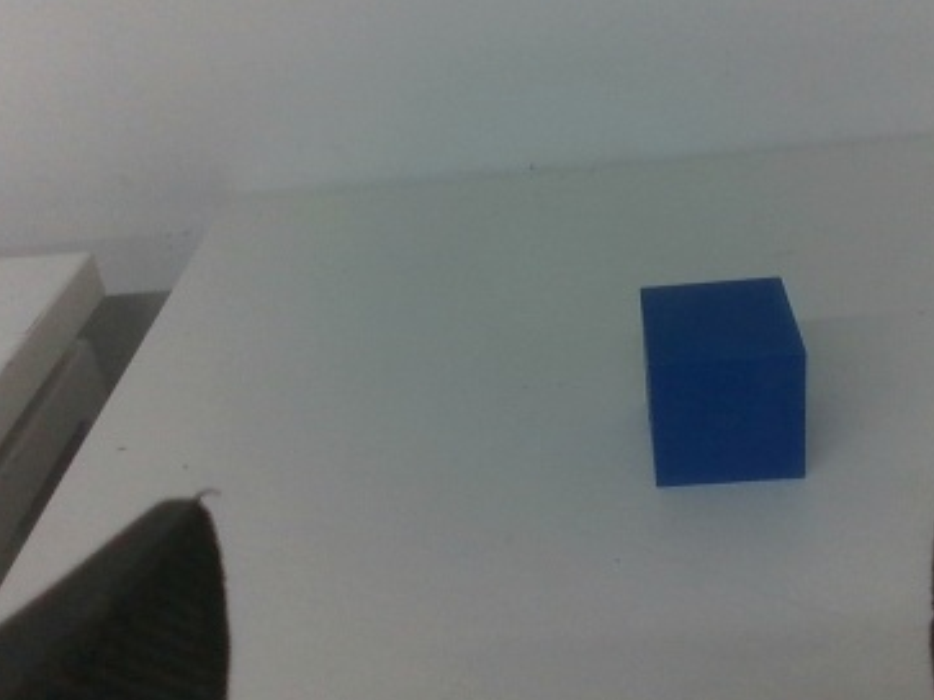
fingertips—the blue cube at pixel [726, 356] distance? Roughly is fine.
About 26 centimeters from the blue cube at pixel [726, 356].
